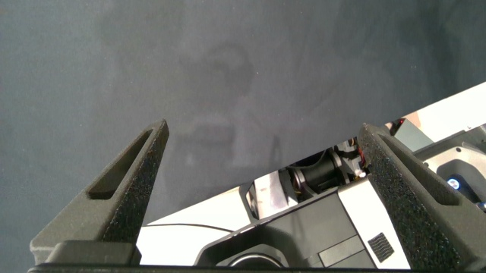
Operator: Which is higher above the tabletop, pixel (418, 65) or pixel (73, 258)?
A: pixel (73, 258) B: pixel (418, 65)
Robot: A
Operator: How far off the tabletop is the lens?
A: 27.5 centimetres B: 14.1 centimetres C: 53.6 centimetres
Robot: A
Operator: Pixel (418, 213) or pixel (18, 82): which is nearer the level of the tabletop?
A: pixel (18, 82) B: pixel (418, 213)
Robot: A
